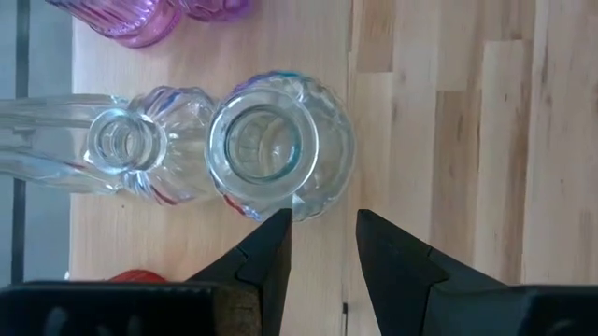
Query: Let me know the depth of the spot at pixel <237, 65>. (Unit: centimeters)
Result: 19.2 cm.
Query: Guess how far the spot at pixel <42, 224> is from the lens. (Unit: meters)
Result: 1.417 m.
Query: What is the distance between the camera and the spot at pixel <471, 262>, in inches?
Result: 12.0 in.
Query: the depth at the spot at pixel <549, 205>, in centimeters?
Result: 29.1 cm.
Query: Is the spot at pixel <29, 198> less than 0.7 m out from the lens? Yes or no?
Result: No.
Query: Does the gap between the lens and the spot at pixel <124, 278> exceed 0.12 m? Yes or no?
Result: Yes.
